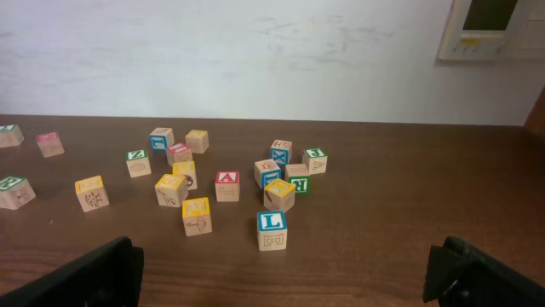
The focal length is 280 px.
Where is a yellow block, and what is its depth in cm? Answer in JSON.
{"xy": [196, 207], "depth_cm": 32.2}
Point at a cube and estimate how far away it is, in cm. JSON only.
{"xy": [91, 194], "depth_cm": 35.5}
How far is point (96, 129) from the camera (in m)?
0.580
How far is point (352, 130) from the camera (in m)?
0.587
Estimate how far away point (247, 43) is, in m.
0.562
